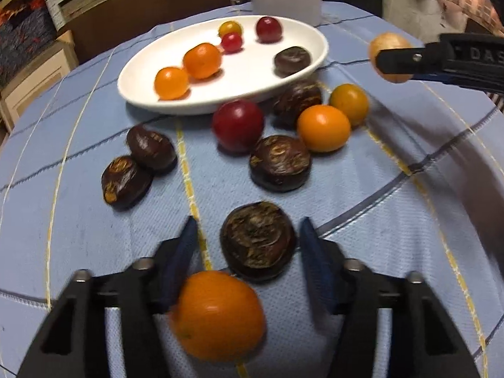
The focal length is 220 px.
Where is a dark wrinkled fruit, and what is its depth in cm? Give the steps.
Location: (258, 241)
Opposite edges: (224, 257), (293, 227)
Apparent span = √((293 - 224)² + (257 - 227)²) = 75 px
Real span ≈ 4.0 cm
Distance = focal length · real span / apparent span = 220 · 4.0 / 75 = 11.7 cm
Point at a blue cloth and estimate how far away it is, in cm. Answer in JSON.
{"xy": [378, 204], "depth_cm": 13.2}
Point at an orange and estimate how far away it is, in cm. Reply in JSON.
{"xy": [218, 315], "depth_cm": 7.2}
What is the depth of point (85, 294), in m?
0.052
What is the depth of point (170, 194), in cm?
15.6
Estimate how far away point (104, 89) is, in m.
0.289
